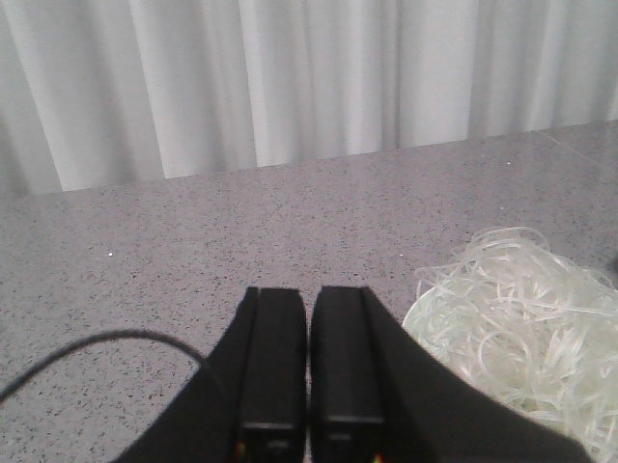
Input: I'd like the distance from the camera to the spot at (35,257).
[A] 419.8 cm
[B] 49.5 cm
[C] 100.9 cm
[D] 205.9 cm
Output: [B] 49.5 cm
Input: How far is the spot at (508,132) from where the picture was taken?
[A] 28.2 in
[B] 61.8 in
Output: [A] 28.2 in
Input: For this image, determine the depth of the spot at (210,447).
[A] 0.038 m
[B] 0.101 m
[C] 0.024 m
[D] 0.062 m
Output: [D] 0.062 m
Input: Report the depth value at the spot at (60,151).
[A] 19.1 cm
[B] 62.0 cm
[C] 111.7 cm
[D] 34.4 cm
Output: [B] 62.0 cm
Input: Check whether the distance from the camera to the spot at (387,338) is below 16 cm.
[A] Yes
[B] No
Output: [A] Yes
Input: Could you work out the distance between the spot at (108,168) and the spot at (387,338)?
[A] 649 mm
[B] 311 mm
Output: [A] 649 mm
